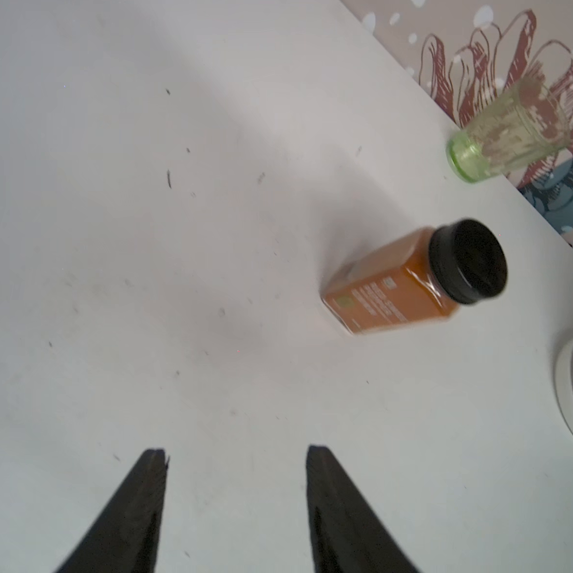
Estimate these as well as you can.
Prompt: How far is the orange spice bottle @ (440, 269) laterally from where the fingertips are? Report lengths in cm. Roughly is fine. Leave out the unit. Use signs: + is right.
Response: 11

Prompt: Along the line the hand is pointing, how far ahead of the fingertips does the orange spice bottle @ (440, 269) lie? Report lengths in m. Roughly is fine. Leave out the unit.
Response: 0.09

